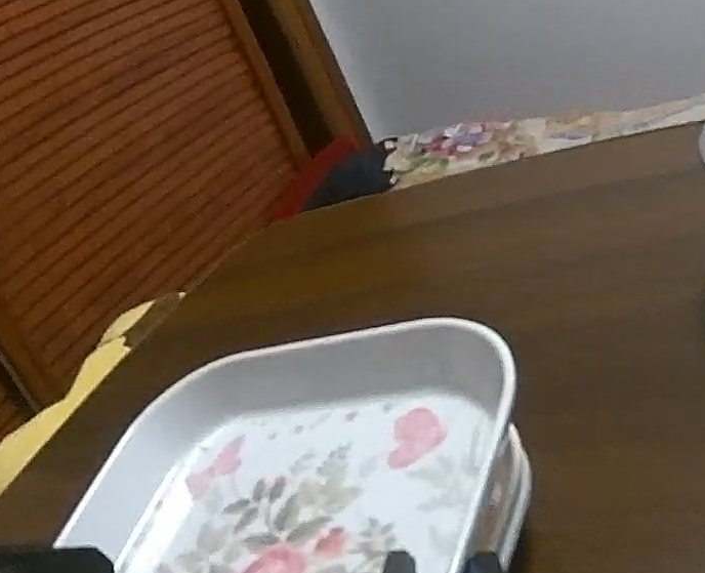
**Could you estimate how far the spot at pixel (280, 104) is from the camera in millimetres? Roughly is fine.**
It's roughly 1374 millimetres from the lens.

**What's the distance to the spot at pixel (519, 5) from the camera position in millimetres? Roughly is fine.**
The spot at pixel (519, 5) sits about 2056 millimetres away.

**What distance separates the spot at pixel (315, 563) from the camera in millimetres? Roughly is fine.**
It's 167 millimetres away.

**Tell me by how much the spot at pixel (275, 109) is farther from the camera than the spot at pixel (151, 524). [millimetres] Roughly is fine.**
Around 1157 millimetres deeper.

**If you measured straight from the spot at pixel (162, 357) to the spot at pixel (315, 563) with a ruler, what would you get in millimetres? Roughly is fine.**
~334 millimetres

